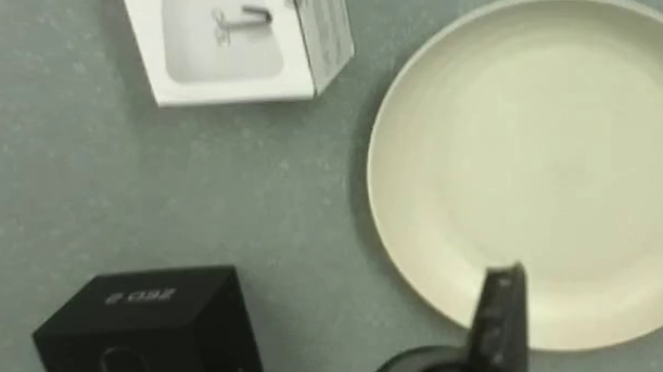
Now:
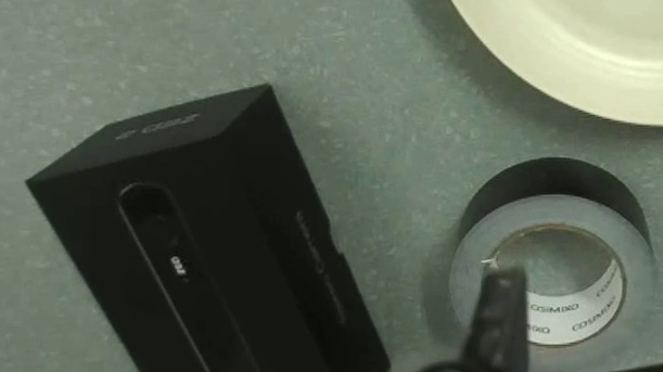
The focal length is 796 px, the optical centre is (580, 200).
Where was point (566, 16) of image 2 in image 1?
[471, 255]
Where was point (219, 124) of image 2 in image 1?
[191, 311]
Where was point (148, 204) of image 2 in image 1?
[125, 361]
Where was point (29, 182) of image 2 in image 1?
[34, 337]
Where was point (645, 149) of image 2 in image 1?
hidden
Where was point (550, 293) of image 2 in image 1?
out of view
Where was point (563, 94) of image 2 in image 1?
[459, 316]
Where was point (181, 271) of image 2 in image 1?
out of view
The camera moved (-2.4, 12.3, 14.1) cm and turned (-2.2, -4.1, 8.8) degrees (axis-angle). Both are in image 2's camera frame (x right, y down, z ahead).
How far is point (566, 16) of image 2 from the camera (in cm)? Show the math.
Same point in image 1: (471, 255)
Lens distortion: small
With the camera's turn undone = (471, 255) rotated by (2.2, 4.1, -8.8) degrees = (536, 236)
Disparity in y = 236 − 16 = 220 px
Pixels from centre = 236 − 200 = 36 px
Depth = (focal length × move down − pixels from centre × move ahead) / disparity = (796 × 12.3 − 36 × 14.1) / 220 = (9790.8 − 507.6) / 220 = 9283.2 / 220 = 42.2 cm
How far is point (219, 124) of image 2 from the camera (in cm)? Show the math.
Same point in image 1: (191, 311)
Lens distortion: small
With the camera's turn undone = (191, 311) rotated by (2.2, 4.1, -8.8) degrees = (279, 329)
Disparity in y = 329 − 124 = 205 px
Pixels from centre = 329 − 200 = 129 px
Depth = (focal length × move down − pixels from centre × move ahead) / disparity = (796 × 12.3 − 129 × 14.1) / 205 = (9790.8 − 1818.9) / 205 = 7971.9 / 205 = 38.9 cm
